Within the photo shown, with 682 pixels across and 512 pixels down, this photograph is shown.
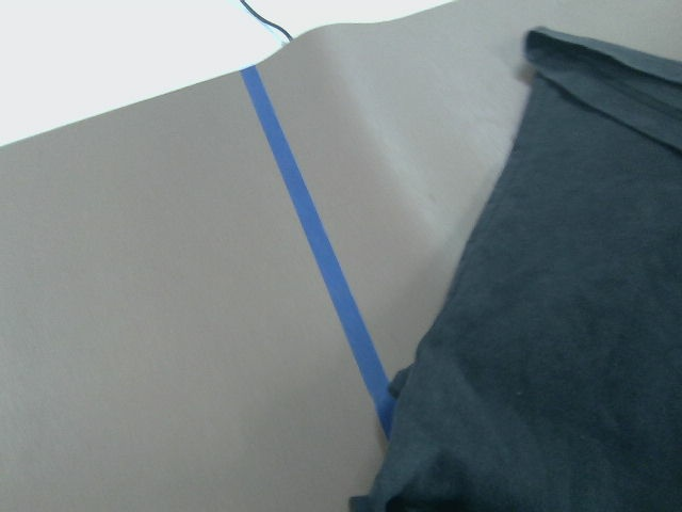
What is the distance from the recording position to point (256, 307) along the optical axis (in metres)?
0.236

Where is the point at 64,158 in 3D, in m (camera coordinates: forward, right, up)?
(0.282, -0.158, 0.057)

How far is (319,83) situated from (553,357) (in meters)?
0.200

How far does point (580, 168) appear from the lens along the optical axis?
0.262 meters

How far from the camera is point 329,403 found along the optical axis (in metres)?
0.214

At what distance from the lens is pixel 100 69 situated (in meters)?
0.312

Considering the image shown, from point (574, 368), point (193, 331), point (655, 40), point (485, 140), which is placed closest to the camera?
point (574, 368)

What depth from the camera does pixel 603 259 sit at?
0.770ft

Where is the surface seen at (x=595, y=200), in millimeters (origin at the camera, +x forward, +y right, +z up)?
(252, 129, 30)

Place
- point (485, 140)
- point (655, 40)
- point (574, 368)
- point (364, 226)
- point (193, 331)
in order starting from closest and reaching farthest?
point (574, 368)
point (193, 331)
point (364, 226)
point (485, 140)
point (655, 40)

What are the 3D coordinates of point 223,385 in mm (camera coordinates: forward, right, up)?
(220, -52, -56)

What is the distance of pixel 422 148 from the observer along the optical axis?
0.896 ft

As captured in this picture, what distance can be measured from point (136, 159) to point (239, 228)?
0.078 meters

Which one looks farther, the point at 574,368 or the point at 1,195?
the point at 1,195

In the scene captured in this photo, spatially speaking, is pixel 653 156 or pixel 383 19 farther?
pixel 383 19

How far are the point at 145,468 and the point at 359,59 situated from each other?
25.0 cm

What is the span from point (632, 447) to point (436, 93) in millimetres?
205

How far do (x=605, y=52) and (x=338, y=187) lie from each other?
18.1cm

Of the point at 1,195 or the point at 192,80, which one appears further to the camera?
the point at 192,80

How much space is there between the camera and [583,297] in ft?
0.738

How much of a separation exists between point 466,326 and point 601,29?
223 mm

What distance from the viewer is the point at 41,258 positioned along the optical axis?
9.97 inches

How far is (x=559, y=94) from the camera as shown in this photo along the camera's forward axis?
0.287 meters
